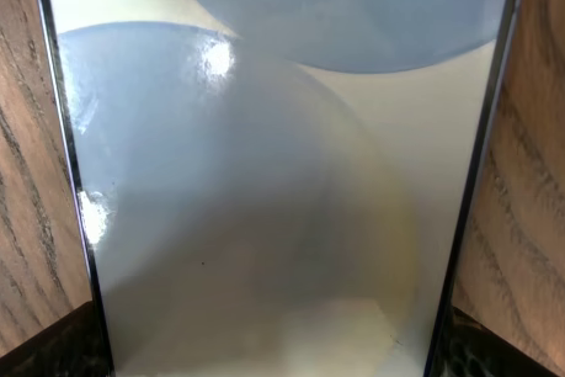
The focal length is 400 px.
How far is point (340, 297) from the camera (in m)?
0.080
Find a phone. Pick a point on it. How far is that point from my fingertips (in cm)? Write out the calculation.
Where the fingertips would meet: at (273, 324), depth ~ 9.5 cm
Phone: at (277, 85), depth ~ 6.6 cm
Forward = object depth - fingertip depth = 6.6 - 9.5 = -2.9 cm
Right of the fingertips ~ 0.1 cm
Down from the fingertips ~ -5.0 cm
Total distance = sqrt(forward**2 + right**2 + down**2) = sqrt((-2.9)**2 + 0.1**2 + (-5.0)**2) = 5.8 cm
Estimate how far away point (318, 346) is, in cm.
8.5
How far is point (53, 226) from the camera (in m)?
0.087
